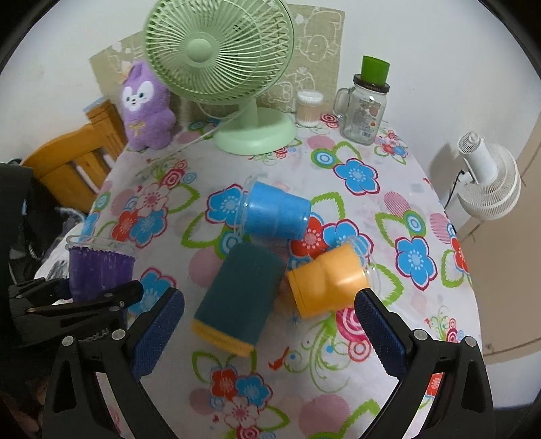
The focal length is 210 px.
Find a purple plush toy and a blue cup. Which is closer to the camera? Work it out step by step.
Purple plush toy: pixel (149, 119), depth ≈ 34.1 cm
Blue cup: pixel (269, 212), depth ≈ 22.8 cm
Compare the depths: 22.8 < 34.1
Closer to the camera: blue cup
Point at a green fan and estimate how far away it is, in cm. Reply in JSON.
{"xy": [198, 63], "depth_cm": 18.5}
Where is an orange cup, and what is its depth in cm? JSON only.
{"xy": [327, 284], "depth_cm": 18.2}
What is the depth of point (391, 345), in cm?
6.6
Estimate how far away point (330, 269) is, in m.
0.187
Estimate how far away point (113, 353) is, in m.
0.050
